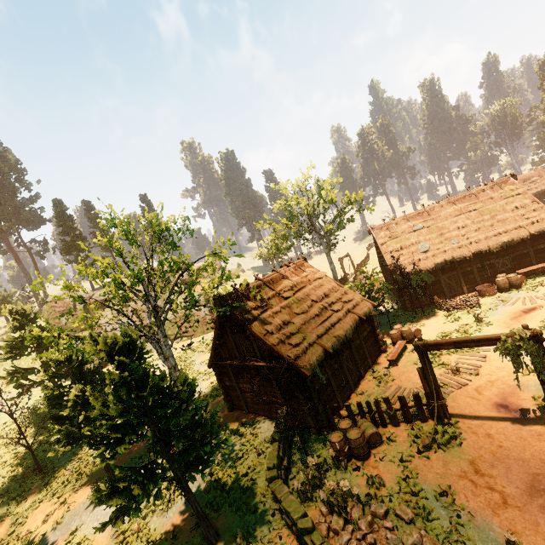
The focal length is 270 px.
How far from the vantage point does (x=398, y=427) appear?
1202cm

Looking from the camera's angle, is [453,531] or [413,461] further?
[413,461]

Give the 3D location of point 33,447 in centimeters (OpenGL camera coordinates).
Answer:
(-1987, -1456, -2267)

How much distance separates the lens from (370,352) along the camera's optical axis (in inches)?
706

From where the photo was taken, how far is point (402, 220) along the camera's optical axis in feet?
86.5

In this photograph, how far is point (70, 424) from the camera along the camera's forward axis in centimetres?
1474

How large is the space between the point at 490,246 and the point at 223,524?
2513 cm

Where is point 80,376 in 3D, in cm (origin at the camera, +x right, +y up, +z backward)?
(-1192, -648, -1692)

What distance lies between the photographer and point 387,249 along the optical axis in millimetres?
25469

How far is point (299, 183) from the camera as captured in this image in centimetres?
3188

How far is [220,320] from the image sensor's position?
16203 millimetres

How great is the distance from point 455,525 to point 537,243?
22528mm

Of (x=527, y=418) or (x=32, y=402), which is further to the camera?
(x=32, y=402)

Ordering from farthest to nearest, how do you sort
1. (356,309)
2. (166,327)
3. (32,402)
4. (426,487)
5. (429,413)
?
(166,327)
(32,402)
(356,309)
(429,413)
(426,487)

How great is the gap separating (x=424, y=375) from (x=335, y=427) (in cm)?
483

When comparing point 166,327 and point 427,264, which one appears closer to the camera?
point 427,264

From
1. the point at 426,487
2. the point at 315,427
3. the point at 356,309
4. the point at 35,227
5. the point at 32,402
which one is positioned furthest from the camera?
the point at 35,227

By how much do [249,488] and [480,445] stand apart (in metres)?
9.30

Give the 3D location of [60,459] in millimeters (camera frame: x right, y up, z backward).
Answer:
(-16575, -14640, -21344)

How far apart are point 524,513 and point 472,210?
22.7 meters

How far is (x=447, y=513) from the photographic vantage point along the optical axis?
8219 mm

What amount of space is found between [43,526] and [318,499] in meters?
16.5

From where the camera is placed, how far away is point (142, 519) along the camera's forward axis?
12.4m
